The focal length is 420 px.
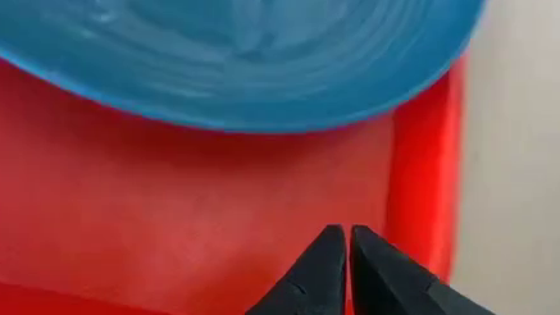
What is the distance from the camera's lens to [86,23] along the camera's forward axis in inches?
6.35

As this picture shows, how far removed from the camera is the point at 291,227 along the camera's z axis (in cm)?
17.0

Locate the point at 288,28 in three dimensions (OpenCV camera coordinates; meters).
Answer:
(0.004, -0.058, 0.189)

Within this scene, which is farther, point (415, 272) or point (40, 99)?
point (40, 99)

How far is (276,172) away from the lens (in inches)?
6.83

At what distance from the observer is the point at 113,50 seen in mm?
161

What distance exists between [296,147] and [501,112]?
0.157 m

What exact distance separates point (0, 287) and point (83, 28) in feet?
0.306

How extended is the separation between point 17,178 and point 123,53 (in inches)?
2.27

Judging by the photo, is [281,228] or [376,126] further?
[376,126]

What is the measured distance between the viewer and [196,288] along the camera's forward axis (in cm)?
15.2

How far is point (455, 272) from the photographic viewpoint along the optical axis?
204 mm

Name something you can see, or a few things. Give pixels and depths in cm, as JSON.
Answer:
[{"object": "plate", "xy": [231, 26], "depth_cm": 18.1}, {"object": "red floor", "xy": [218, 218], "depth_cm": 16.1}]

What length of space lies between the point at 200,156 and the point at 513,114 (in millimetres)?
208

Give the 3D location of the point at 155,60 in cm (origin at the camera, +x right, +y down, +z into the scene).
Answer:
(-4.8, -3.7, 16.6)

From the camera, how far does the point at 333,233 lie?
0.097 metres

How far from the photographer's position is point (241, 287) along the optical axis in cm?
15.7

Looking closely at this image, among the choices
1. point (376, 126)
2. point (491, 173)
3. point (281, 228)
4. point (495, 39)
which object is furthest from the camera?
point (495, 39)
